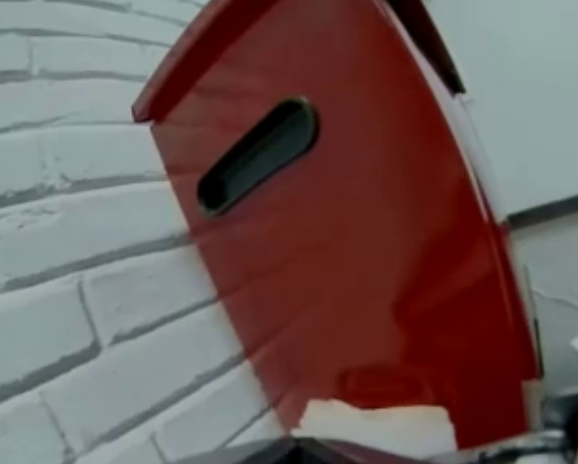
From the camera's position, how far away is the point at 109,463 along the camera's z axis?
0.468 feet

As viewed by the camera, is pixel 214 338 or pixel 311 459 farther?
pixel 214 338

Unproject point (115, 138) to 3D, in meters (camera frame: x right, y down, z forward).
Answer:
(-0.158, -0.093, 0.245)

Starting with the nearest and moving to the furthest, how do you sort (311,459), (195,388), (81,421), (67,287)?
(311,459) → (81,421) → (67,287) → (195,388)

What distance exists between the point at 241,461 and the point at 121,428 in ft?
0.514

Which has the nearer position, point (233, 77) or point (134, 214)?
point (233, 77)

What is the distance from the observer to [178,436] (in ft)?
0.619

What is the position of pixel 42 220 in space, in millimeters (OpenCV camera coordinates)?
(-182, -17, 178)

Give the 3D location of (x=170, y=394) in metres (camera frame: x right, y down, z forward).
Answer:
(-0.099, 0.130, 0.200)

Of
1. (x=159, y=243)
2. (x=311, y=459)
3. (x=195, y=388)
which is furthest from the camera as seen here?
(x=159, y=243)

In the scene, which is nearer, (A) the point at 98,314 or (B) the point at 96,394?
(B) the point at 96,394

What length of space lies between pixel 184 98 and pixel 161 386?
220 millimetres

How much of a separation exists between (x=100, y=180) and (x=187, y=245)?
3.81 inches

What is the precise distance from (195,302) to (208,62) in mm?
190

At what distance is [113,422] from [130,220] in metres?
0.165

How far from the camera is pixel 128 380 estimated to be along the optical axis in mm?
180

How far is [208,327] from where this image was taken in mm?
249

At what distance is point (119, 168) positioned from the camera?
23.8cm

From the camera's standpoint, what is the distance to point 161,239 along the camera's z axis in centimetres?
24.5

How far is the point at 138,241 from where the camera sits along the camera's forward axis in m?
0.229

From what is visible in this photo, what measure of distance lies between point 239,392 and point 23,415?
18.4 centimetres

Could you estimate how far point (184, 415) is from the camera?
200 mm

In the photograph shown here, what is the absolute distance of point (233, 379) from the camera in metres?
0.247
